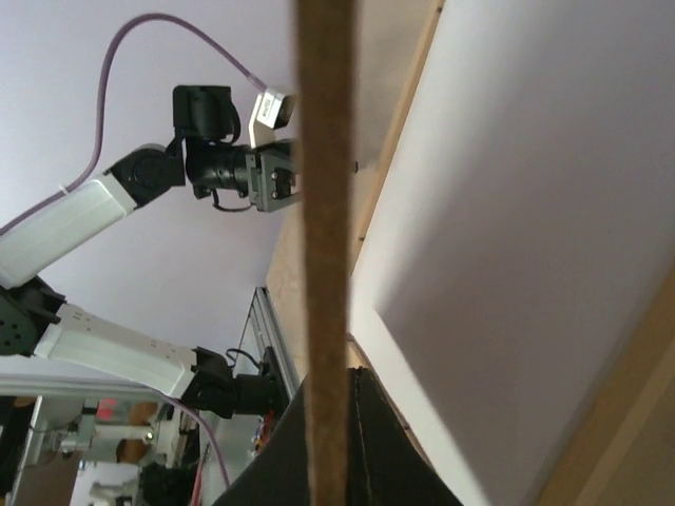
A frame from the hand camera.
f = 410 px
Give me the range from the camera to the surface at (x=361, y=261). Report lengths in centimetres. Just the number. 48.4
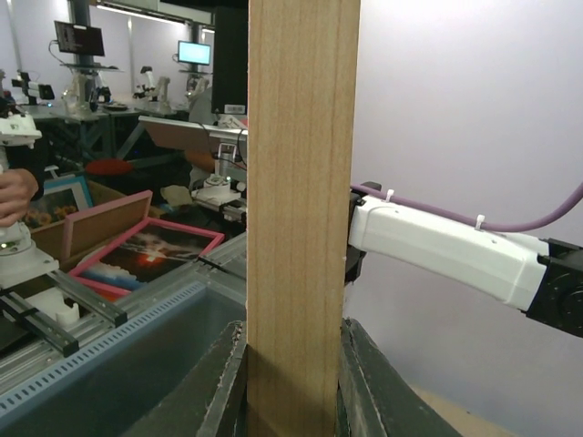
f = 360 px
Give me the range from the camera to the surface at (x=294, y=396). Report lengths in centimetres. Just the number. 8.4
